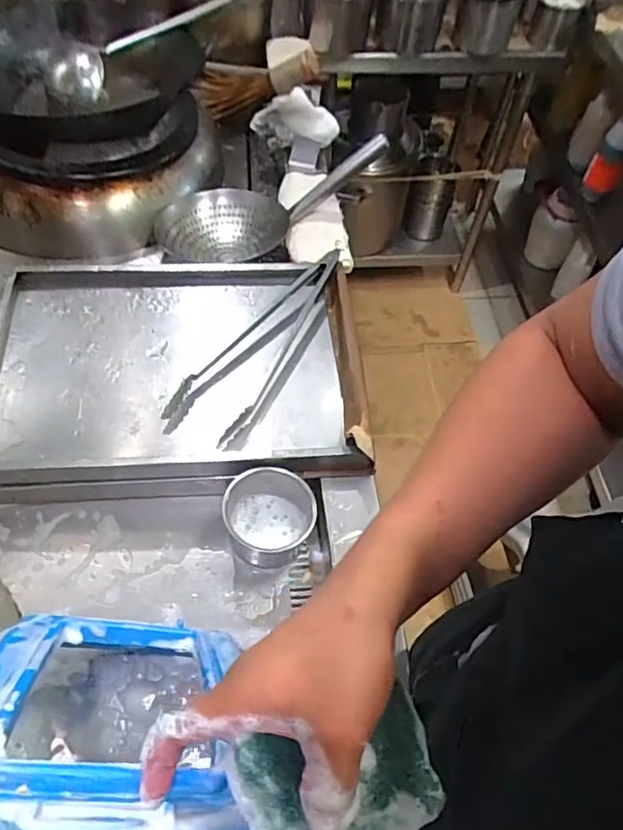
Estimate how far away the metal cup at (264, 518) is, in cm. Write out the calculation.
Endpoints: (268, 467), (268, 569)
Actual size ~ 14.0 cm
Size in pixels = 569 - 467 = 102 px
Focal length ~ 560 px
Depth = focal length * actual size / size in pixels = 560 * 14.0 / 102 = 76.9 cm
